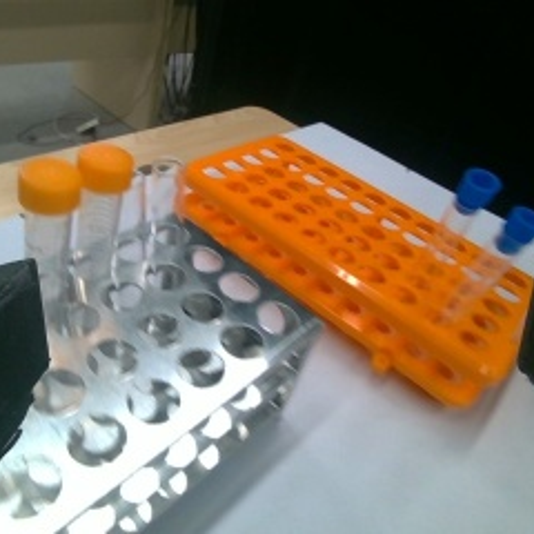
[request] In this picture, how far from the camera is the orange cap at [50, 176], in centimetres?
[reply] The orange cap at [50, 176] sits about 16.2 centimetres away.
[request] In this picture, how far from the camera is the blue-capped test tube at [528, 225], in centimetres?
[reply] The blue-capped test tube at [528, 225] sits about 22.0 centimetres away.
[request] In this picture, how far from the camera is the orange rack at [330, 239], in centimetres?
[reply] The orange rack at [330, 239] sits about 31.5 centimetres away.
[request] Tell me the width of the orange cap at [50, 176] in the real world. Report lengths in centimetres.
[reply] That'd be about 1.9 centimetres.
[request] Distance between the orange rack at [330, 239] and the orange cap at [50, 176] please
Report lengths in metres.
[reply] Just about 0.199 metres.
